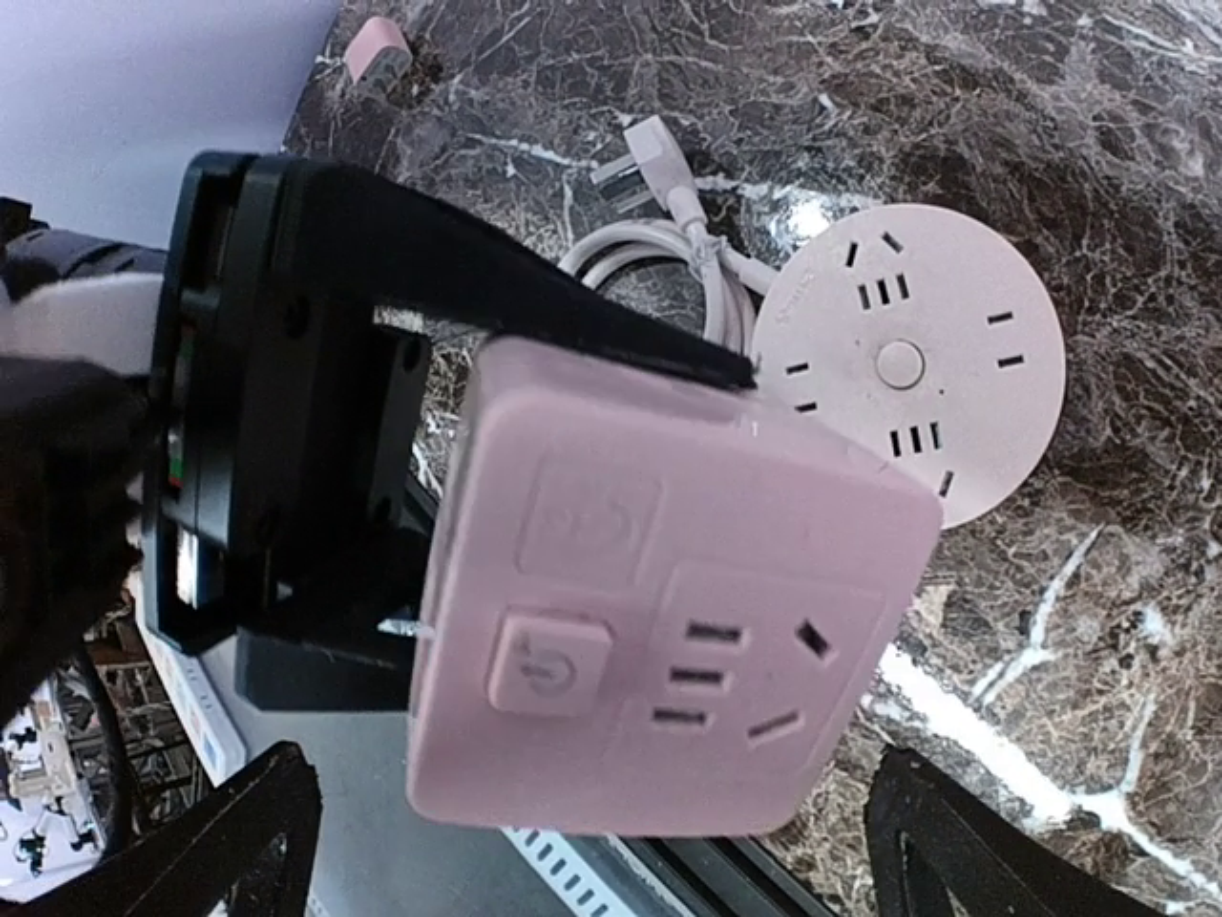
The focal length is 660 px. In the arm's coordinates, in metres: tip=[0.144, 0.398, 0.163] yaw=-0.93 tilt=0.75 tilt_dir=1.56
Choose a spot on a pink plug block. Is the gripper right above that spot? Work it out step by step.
Pink plug block: at (676, 568)
Where the gripper would land: (595, 792)
Error right in the picture ≈ 0.021 m
Error up in the picture ≈ 0.040 m
Picture right, in the arm's axes = (cos(yaw), sin(yaw)) = (cos(-0.93), sin(-0.93)) = (0.598, -0.802)
Picture up, in the arm's axes = (-sin(yaw), cos(yaw)) = (0.802, 0.598)
Move = error right · picture right + error up · picture up = 0.021 · (0.598, -0.802) + 0.040 · (0.802, 0.598) = (0.045, 0.007) m
Target = tip + move = (0.144, 0.398) + (0.045, 0.007) = (0.189, 0.405) m
Length of the move = √(0.045² + 0.007²) = 0.046 m
Lined up (within 0.02 m)? 0.046 ≥ 0.02, so no
